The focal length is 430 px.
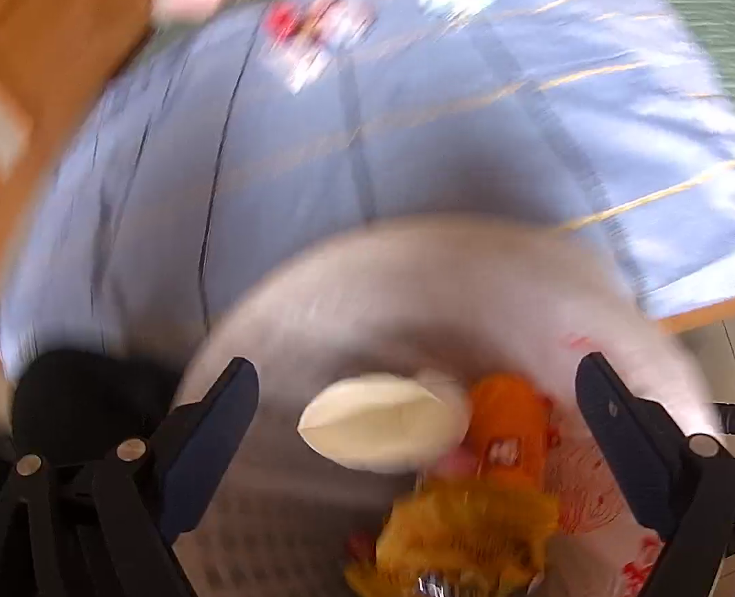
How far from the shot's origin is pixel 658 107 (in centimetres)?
27.6

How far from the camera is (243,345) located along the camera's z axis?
10.00 inches

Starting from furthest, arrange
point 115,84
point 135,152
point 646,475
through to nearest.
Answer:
point 115,84, point 135,152, point 646,475

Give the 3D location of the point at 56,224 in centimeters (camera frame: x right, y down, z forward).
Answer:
(-51.0, -9.8, 54.5)

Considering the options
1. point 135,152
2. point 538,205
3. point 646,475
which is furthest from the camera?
point 135,152

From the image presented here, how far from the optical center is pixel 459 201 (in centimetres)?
30.7

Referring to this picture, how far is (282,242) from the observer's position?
1.144 feet

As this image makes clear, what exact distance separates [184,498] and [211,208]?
378 millimetres

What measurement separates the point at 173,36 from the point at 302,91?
67.1 centimetres

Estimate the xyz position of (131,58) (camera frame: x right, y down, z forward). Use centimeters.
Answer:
(-64.7, -59.3, 85.9)

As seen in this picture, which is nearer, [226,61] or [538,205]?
[538,205]

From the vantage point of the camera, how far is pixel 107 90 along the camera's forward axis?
0.790 metres

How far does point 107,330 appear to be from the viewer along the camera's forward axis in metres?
0.386

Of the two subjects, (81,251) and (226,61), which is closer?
(81,251)

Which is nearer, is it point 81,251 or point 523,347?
point 523,347

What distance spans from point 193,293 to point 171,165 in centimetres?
22.0

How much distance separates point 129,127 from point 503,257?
68.3cm

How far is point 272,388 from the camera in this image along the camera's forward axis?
0.277 meters

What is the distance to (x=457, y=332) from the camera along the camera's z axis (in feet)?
0.863

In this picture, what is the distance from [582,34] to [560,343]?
1.196 feet

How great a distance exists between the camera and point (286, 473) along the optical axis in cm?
27.3

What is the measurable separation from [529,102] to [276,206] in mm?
247

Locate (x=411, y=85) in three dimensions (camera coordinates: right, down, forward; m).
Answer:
(0.041, -0.215, 0.390)
